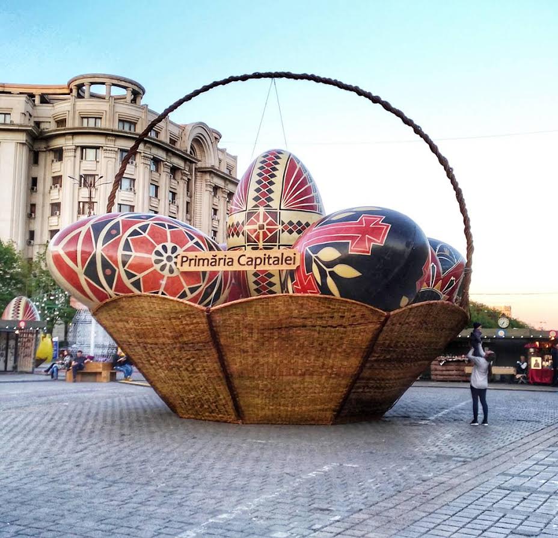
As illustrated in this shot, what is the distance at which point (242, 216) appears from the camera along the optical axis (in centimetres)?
1123

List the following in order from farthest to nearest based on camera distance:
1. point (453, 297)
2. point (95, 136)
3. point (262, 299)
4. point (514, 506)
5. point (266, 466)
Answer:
1. point (95, 136)
2. point (453, 297)
3. point (262, 299)
4. point (266, 466)
5. point (514, 506)

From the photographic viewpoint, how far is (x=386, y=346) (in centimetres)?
1019

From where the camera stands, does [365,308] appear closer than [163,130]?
Yes

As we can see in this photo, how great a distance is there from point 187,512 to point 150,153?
196 feet

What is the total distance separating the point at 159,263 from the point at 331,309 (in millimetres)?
2729

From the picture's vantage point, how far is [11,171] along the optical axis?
60.7m

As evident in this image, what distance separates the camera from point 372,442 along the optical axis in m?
9.15

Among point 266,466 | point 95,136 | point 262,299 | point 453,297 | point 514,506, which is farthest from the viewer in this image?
point 95,136

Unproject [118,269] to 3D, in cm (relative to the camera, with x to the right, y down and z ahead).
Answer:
(-240, 1, 1033)

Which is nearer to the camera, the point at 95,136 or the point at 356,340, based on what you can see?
the point at 356,340

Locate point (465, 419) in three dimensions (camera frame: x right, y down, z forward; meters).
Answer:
(3.36, 2.71, 12.48)

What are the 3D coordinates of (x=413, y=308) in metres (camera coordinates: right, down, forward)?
(1.94, 0.57, 9.96)

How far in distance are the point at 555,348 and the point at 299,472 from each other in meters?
23.4

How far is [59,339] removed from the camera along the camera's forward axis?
59.5 m

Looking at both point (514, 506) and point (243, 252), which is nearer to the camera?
point (514, 506)

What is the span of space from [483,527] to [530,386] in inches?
908

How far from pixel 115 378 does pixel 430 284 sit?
1753 cm

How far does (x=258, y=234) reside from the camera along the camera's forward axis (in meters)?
11.0

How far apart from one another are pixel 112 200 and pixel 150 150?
52.4 m

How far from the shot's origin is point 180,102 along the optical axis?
11.9 m

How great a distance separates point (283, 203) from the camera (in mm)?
11156

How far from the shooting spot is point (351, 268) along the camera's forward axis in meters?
9.38
